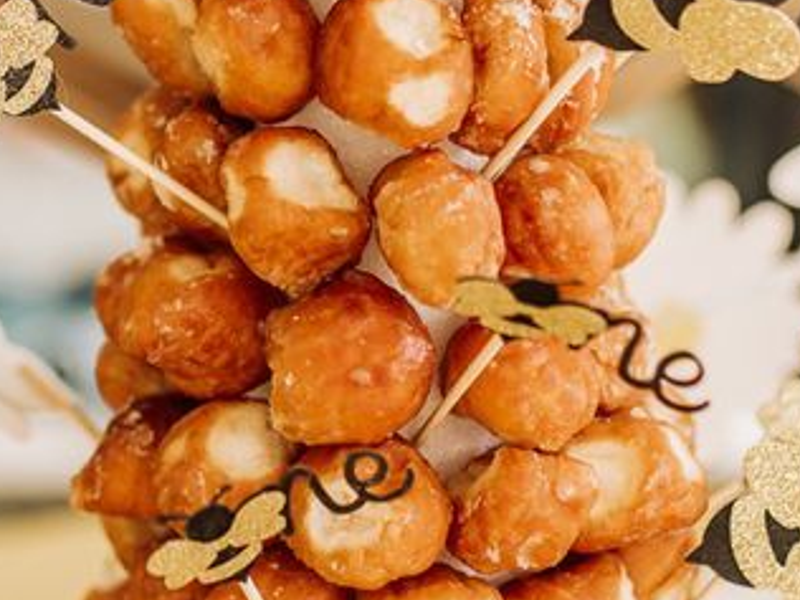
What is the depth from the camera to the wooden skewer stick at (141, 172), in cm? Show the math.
Opposite edges: (51, 110), (227, 232)
Actual span parallel to the image plane ≈ 6.6 cm
Span in the image = √((227 − 51)² + (232 − 110)²) = 214 px
Focal length ≈ 2510 px
Distance = focal length × actual span ÷ span in the image = 2510 × 6.6 ÷ 214 = 77.4 cm
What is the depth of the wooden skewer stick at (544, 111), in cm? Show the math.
Opposite edges: (603, 48), (481, 176)
Actual span parallel to the image plane ≈ 5.4 cm
Span in the image = √((603 − 481)² + (176 − 48)²) = 177 px
Distance = focal length × actual span ÷ span in the image = 2510 × 5.4 ÷ 177 = 76.6 cm
